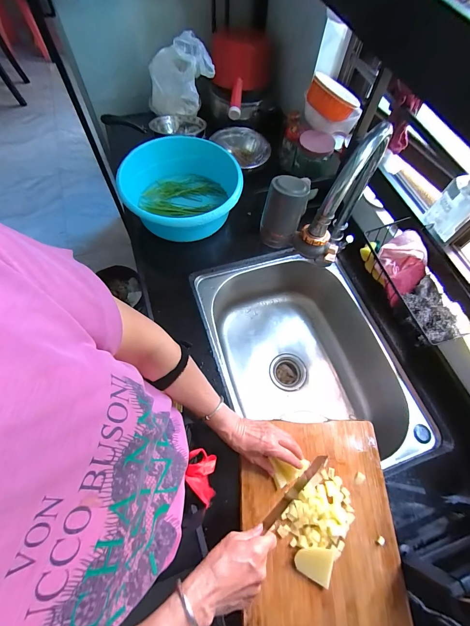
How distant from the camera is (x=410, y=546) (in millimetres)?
518

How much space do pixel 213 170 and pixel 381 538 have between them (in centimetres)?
94.2

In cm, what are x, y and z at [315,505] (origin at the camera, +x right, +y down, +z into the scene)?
(14.3, 34.3, 50.1)

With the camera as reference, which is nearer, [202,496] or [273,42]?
[202,496]

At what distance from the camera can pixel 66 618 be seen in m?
0.183

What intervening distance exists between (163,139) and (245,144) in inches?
10.60

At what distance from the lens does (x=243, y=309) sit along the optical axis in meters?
0.912

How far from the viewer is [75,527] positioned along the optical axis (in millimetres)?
195

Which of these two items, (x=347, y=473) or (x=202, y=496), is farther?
(x=347, y=473)

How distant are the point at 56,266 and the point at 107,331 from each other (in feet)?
0.256

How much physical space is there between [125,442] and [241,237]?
0.698m

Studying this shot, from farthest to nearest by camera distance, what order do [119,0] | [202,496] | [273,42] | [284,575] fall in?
[119,0] > [273,42] > [284,575] > [202,496]

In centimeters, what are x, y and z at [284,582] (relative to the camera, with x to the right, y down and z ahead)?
(8.1, 44.3, 46.4)

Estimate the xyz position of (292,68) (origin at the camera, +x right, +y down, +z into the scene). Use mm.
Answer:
(173, -739, 852)

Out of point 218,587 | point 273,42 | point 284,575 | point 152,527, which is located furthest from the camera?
point 273,42

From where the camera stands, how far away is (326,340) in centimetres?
89.6

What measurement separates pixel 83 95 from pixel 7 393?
1.253 metres

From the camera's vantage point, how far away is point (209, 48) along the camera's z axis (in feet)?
2.938

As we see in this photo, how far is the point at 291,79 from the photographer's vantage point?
0.901m

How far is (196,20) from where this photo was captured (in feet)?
2.854

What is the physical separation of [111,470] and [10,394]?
0.098 m

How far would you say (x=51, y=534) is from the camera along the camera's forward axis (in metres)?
0.181
